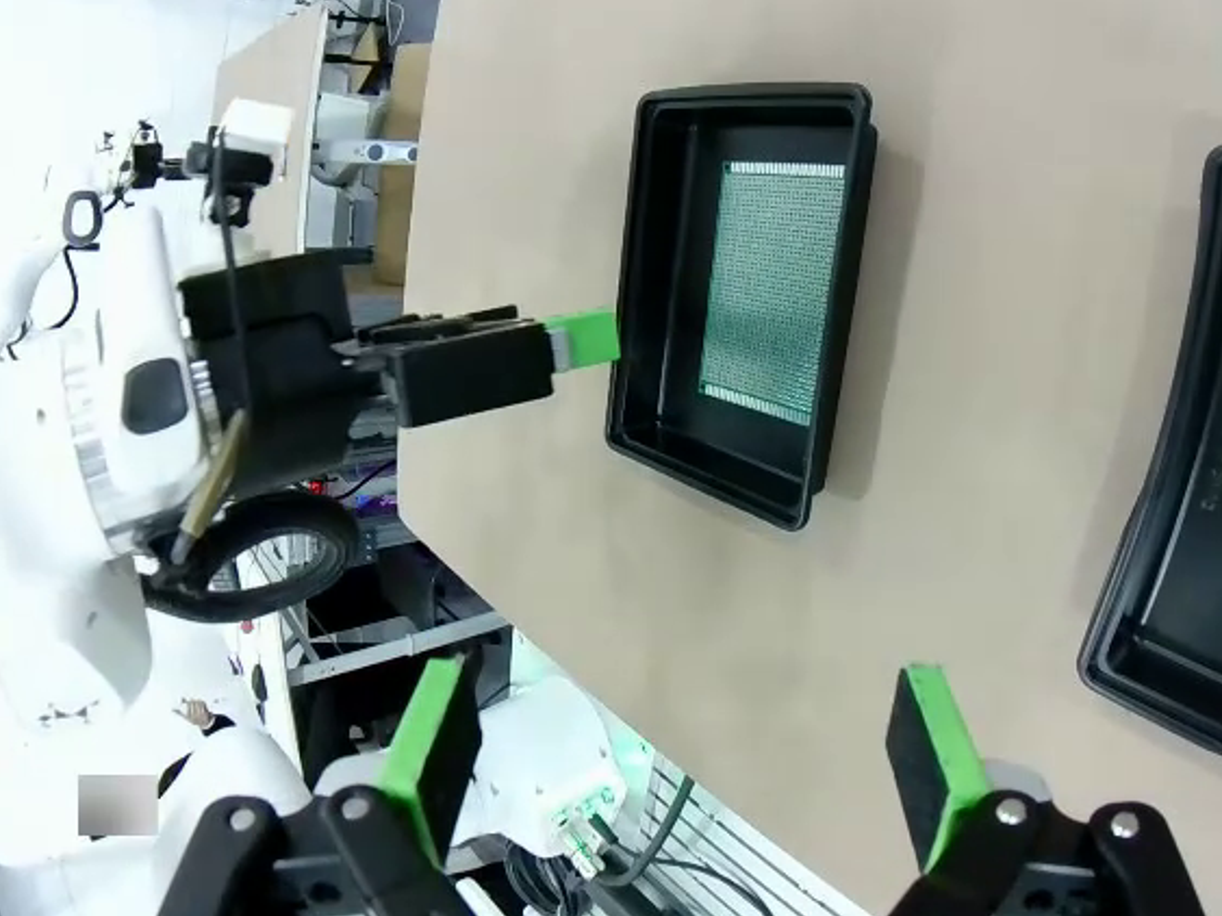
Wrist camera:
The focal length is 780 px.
The tray @ (747,172) is at a depth of 36.0 centimetres.
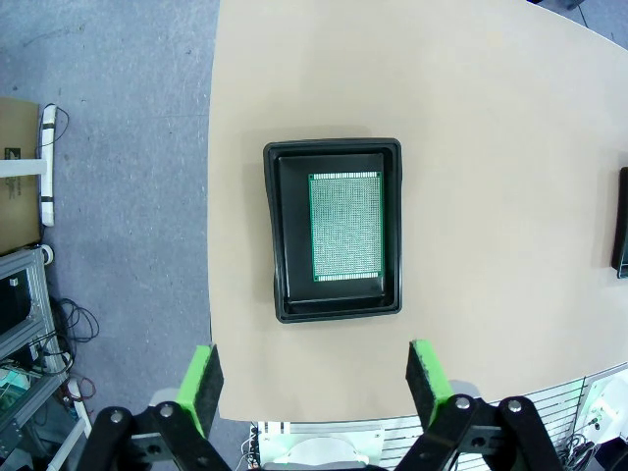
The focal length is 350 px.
The green board @ (345,200) is at a depth of 38.1 centimetres.
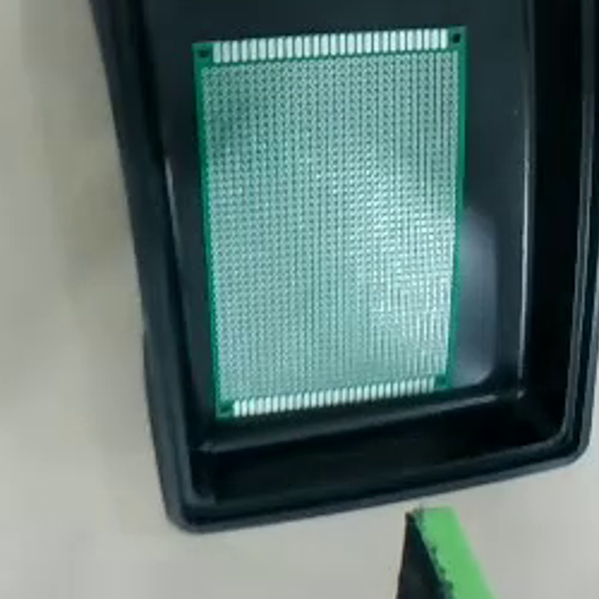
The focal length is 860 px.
The green board @ (329,132) is at a depth of 24.5 centimetres.
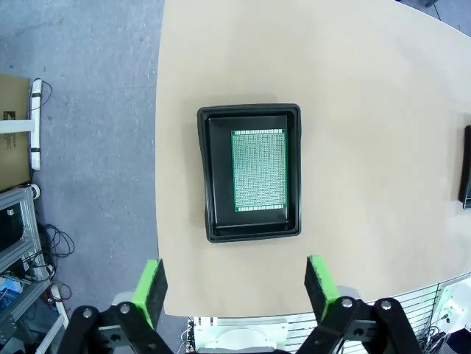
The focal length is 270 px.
The green board @ (259,150) is at a depth of 38.1 centimetres.
